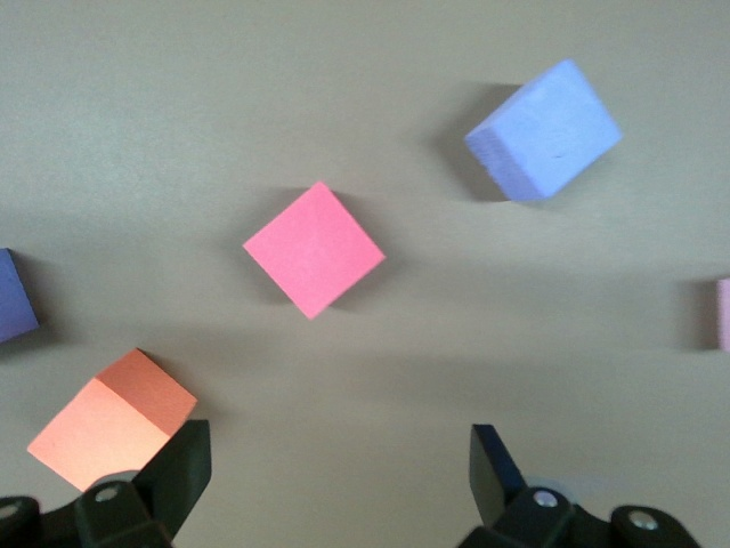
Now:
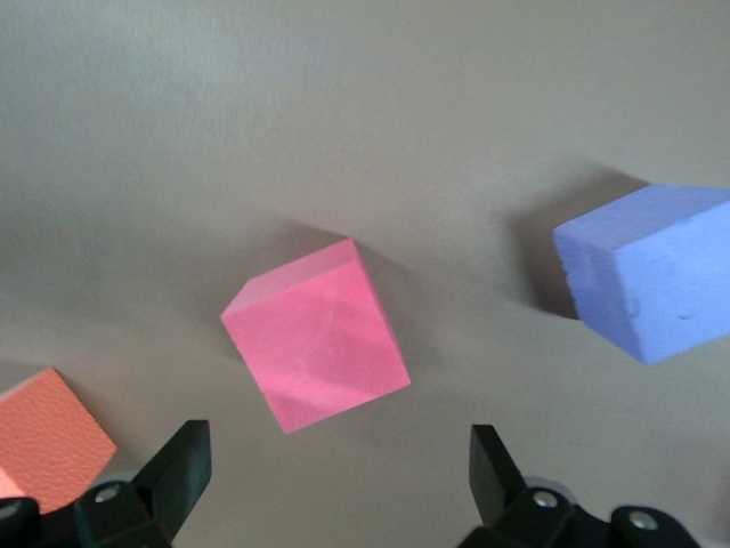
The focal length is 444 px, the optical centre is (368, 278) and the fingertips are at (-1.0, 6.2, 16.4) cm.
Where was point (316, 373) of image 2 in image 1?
[318, 268]
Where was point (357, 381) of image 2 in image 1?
[348, 267]
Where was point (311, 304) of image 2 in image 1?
[301, 220]
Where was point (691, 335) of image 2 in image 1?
[568, 167]
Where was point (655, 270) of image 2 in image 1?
[525, 128]
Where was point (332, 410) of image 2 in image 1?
[336, 292]
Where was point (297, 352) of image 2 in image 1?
[300, 255]
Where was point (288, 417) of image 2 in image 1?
[307, 305]
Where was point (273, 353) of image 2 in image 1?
[284, 260]
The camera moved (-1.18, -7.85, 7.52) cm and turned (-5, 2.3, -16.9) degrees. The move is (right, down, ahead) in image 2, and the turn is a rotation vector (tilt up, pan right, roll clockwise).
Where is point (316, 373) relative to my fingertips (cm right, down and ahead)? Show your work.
In image 1: (318, 268)
Lens distortion: small
Without the rotation = (318, 268) rotated by (5, -2.3, 16.9) degrees = (311, 213)
Shift in y = 213 - 373 = -160 px
Pixels from centre = 213 - 278 = -65 px
Depth = (focal length * move down - pixels from centre * move ahead) / shift = (444 * (-7.85) - (-65) * 7.52) / (-160) = (-3485.4 - (-488.8)) / (-160) = -2996.6 / (-160) = 18.7 cm
Right of the camera = (x - centre x) * depth / focal length = (316 - 368) * 18.7 / 444 = -2.2 cm
Down from the camera = (y - centre y) * depth / focal length = (373 - 278) * 18.7 / 444 = 4.0 cm
Offset = (right, down, depth) - fingertips = (-2.2, 4.0, 18.7) - (-1.0, 6.2, 16.4) = (-1.2, -2.2, 2.3) cm
Between the fingers? no
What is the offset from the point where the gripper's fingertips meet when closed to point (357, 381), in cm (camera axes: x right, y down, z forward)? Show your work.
In image 1: (348, 267)
Lens distortion: small
Without the rotation = (348, 267) rotated by (5, -2.3, 16.9) degrees = (340, 220)
Shift in y = 220 - 381 = -161 px
Pixels from centre = 220 - 278 = -58 px
Depth = (focal length * move down - pixels from centre * move ahead) / shift = (444 * (-7.85) - (-58) * 7.52) / (-161) = (-3485.4 - (-436.16)) / (-161) = -3049.24 / (-161) = 18.9 cm
Right of the camera = (x - centre x) * depth / focal length = (357 - 368) * 18.9 / 444 = -0.5 cm
Down from the camera = (y - centre y) * depth / focal length = (381 - 278) * 18.9 / 444 = 4.4 cm
Offset = (right, down, depth) - fingertips = (-0.5, 4.4, 18.9) - (-1.0, 6.2, 16.4) = (0.5, -1.8, 2.5) cm
Between the fingers? no
